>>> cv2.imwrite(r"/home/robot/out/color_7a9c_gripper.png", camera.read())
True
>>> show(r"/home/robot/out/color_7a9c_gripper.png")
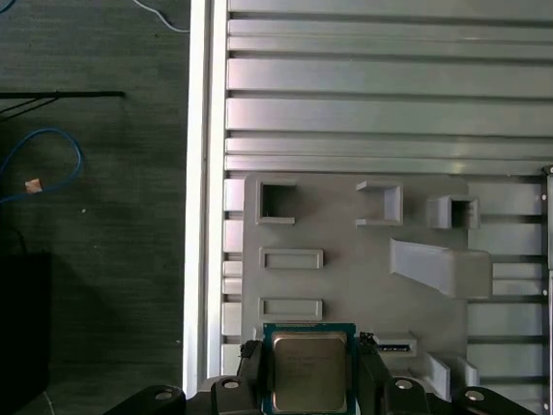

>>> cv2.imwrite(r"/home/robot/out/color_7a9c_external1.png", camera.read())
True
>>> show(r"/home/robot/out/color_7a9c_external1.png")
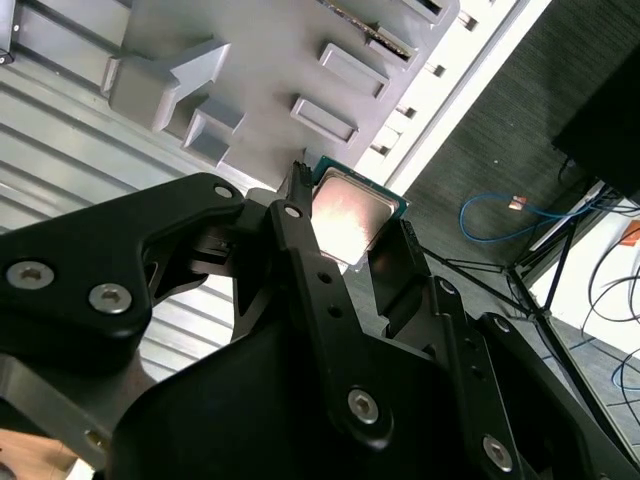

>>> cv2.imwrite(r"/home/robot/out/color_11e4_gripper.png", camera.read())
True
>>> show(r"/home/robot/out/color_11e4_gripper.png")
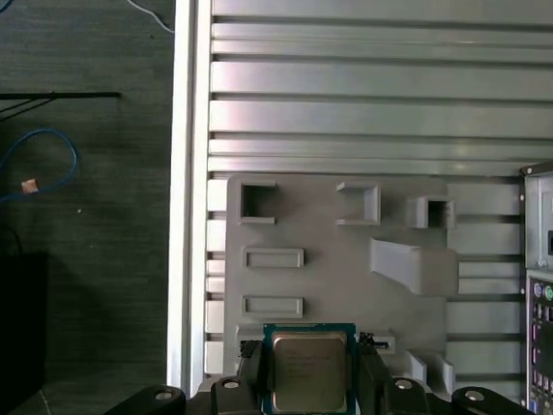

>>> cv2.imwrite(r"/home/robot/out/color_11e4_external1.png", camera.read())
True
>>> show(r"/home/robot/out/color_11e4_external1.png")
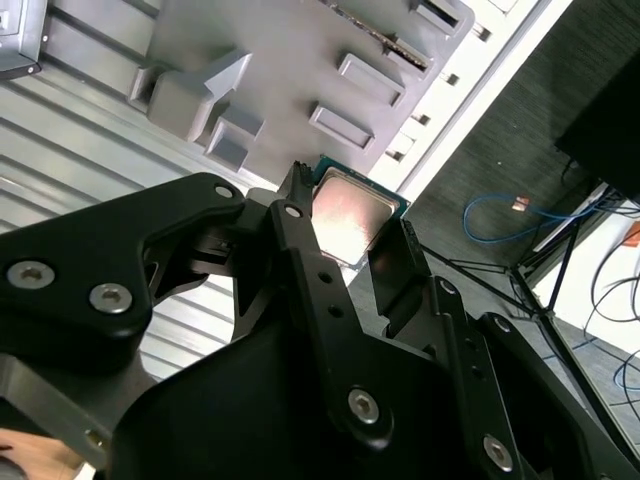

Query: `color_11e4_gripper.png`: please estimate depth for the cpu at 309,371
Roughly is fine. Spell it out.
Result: fifteen centimetres
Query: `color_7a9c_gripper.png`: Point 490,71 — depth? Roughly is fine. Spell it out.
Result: thirty-eight centimetres
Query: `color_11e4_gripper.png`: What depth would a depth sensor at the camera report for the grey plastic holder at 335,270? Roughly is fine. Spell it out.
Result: thirty-seven centimetres
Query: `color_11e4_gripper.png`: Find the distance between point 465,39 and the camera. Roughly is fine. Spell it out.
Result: thirty-nine centimetres
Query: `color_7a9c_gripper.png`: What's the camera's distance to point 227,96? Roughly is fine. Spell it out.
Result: thirty-eight centimetres
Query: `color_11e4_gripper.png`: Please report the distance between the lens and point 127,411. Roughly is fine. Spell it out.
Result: ten centimetres
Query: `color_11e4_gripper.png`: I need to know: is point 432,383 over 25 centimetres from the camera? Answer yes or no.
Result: yes
